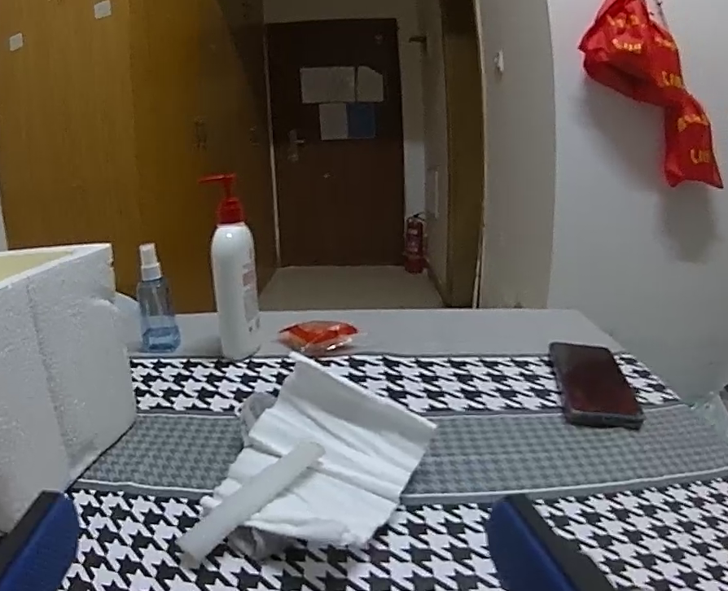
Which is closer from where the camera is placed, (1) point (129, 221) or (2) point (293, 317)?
(2) point (293, 317)

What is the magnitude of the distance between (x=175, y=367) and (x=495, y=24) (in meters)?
1.848

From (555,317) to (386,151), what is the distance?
3435mm

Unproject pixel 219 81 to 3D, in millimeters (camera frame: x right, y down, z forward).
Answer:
(-706, -1134, 2362)

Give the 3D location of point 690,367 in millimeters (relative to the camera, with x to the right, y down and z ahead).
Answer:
(1202, 215, 1523)

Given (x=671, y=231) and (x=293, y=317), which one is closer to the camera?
(x=293, y=317)

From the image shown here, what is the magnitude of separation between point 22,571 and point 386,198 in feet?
13.253

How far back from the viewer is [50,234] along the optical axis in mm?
1497

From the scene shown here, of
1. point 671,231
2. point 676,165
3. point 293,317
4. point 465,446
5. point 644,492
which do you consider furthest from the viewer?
point 671,231

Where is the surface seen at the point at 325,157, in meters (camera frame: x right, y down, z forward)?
(-0.285, -1.112, 3.910)

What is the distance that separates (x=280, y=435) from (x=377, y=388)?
155 mm

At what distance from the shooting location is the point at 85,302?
0.327m

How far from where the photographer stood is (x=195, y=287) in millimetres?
2022

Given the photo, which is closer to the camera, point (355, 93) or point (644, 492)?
point (644, 492)

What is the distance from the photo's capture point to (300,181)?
3957mm

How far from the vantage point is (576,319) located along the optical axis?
66.7 centimetres

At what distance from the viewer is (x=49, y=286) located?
0.285 meters

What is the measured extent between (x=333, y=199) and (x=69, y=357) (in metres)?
3.787

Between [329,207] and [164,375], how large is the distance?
3.618 metres

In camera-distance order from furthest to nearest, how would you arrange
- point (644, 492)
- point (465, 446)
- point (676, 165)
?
point (676, 165), point (465, 446), point (644, 492)

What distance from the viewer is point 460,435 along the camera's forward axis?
390mm

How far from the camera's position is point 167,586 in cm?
22.6

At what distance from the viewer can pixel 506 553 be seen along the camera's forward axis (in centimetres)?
9.8
